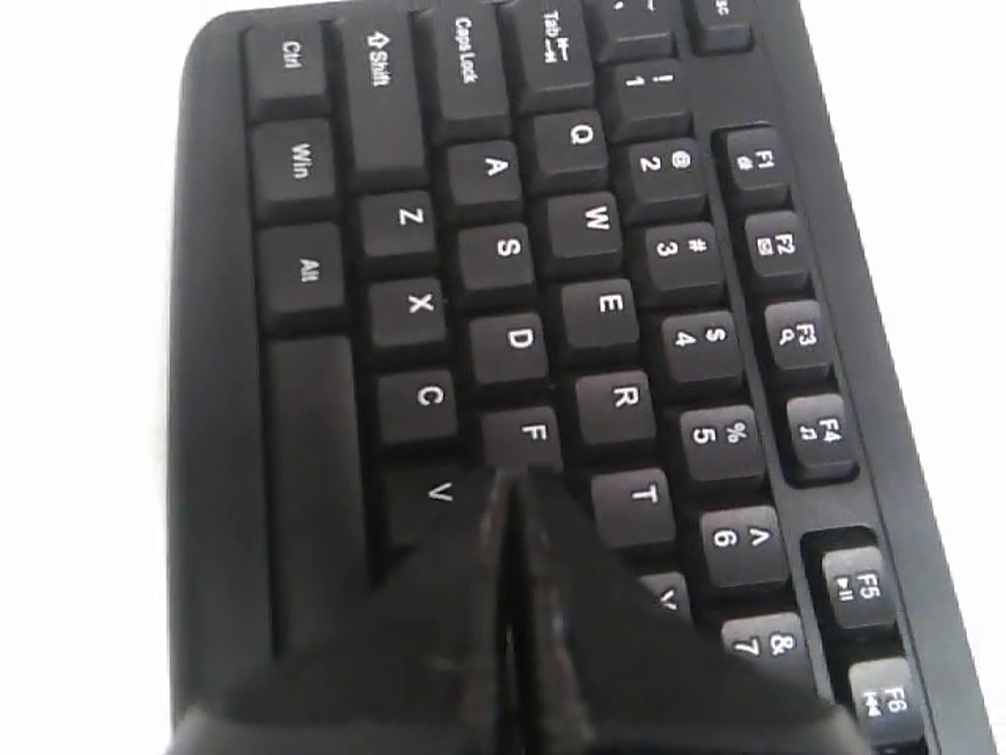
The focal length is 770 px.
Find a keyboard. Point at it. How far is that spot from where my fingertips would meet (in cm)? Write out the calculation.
Where the fingertips would meet: pixel (511, 563), depth ≈ 12.0 cm
Keyboard: pixel (519, 232), depth ≈ 15.9 cm
Forward = object depth - fingertip depth = 15.9 - 12.0 = 3.9 cm
Right of the fingertips ≈ 0.2 cm
Down from the fingertips ≈ -5.7 cm
Distance = √(forward² + right² + down²) = √(3.9² + 0.2² + (-5.7)²) = 6.9 cm
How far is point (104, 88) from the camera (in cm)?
18.2
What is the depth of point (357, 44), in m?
0.170
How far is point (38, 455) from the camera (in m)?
0.161
